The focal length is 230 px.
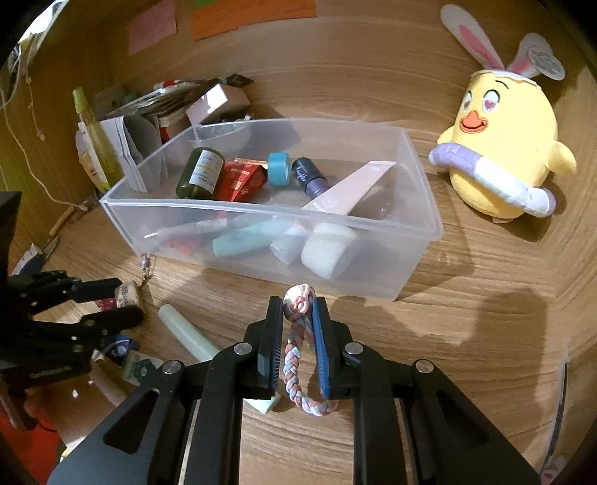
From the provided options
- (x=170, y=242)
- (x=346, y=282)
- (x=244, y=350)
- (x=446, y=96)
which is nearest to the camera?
(x=244, y=350)

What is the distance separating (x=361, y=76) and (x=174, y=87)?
0.858ft

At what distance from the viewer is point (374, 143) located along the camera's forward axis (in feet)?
0.71

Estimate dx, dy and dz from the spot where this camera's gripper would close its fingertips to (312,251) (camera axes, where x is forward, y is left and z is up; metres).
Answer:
(0.006, -0.010, 0.035)

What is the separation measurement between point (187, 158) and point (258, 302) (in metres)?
0.21

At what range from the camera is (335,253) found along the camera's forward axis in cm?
13.1

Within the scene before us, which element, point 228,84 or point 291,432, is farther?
point 228,84

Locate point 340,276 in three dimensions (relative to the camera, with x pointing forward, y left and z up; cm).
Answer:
(14.8, -3.0, -1.8)

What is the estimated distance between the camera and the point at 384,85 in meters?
0.24

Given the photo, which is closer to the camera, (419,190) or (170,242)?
(419,190)

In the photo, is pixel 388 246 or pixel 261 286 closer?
pixel 388 246

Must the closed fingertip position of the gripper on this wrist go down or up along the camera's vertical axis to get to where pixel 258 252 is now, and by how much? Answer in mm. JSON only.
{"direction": "up", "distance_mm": 33}

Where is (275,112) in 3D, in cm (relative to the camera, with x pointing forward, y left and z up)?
(32.2, 3.0, 21.7)

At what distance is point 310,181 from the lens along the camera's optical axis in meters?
0.22

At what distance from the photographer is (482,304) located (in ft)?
0.45

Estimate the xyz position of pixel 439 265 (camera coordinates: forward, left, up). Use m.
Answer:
(0.169, -0.125, -0.015)

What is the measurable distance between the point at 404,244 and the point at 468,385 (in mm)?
112

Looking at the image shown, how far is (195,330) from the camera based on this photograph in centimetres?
14.0

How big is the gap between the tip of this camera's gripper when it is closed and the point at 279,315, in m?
0.03

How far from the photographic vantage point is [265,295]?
169 mm

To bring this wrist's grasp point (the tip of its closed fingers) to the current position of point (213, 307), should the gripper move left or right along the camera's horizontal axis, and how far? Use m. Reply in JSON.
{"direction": "left", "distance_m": 0.063}

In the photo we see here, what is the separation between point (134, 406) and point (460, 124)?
0.33m

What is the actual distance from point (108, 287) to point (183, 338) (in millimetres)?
102

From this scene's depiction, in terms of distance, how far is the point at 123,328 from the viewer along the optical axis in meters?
0.13

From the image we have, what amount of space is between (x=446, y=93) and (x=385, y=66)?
94 mm

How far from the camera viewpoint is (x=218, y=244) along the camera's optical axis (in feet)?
0.51

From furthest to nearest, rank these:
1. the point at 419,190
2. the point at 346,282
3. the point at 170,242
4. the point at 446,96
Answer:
the point at 446,96, the point at 170,242, the point at 346,282, the point at 419,190
